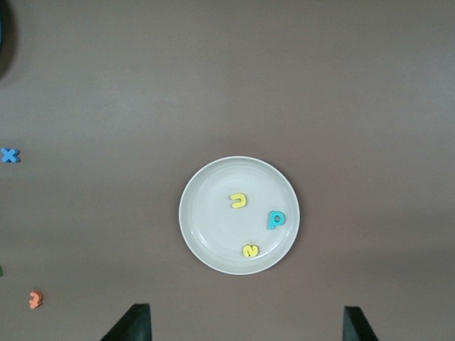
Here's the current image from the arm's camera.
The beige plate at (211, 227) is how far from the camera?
22.1 in
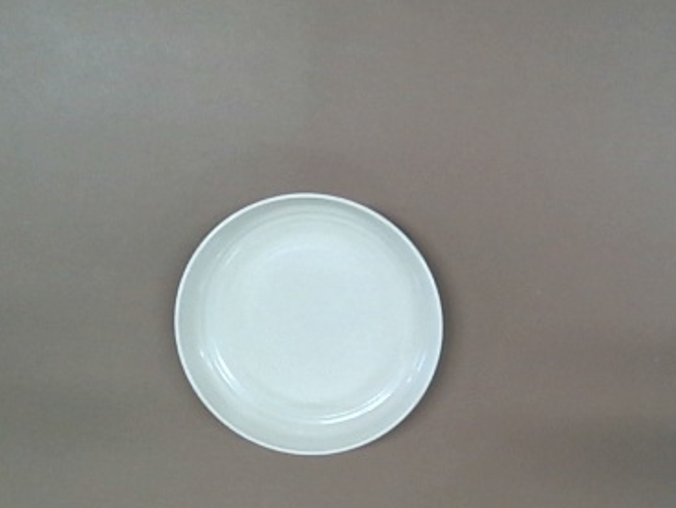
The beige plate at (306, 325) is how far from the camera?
21.5 in
